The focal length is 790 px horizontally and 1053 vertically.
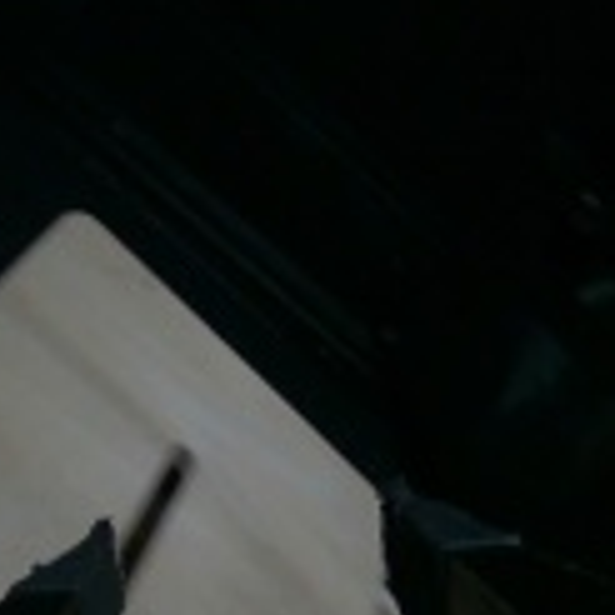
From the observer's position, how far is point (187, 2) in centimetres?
64.2

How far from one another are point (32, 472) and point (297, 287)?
321 millimetres

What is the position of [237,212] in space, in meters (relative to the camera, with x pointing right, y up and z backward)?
(-0.050, 0.049, -0.554)

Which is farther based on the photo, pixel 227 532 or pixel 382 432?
pixel 382 432

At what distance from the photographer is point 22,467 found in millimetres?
236

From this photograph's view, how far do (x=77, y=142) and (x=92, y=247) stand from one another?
223mm

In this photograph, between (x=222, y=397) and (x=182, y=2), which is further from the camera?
(x=182, y=2)

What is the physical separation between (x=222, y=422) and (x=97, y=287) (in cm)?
6.1

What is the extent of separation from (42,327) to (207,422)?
65mm

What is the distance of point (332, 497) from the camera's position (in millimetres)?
302

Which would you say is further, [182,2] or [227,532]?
[182,2]

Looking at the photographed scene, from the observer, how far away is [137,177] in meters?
0.519

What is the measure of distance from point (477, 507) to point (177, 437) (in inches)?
11.18

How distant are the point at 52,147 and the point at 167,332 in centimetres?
23.8

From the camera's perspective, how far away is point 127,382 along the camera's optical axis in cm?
27.7

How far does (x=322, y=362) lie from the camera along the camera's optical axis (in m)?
0.521

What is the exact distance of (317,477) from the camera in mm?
303

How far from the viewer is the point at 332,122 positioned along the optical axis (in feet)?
2.152

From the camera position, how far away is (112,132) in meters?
0.529

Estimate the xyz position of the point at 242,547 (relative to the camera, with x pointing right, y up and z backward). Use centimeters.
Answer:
(-2.2, -6.2, -26.5)

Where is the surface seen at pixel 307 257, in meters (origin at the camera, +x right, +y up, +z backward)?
(-0.001, 0.026, -0.570)
